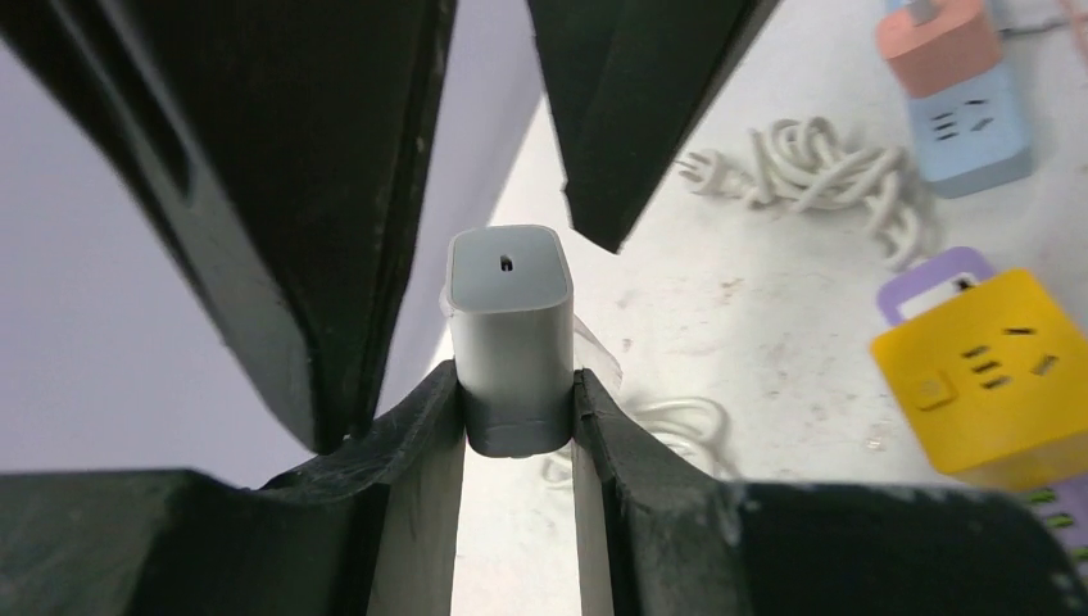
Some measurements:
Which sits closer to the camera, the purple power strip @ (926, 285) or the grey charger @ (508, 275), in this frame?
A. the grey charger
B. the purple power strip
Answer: A
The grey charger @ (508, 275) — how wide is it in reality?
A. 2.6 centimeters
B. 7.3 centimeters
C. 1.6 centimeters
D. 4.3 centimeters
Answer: A
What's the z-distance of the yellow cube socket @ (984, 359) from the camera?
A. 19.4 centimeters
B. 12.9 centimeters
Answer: A
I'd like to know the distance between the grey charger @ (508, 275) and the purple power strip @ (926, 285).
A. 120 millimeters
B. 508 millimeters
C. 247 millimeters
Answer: C
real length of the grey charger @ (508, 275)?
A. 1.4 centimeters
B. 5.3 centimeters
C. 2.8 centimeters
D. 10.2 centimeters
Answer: B
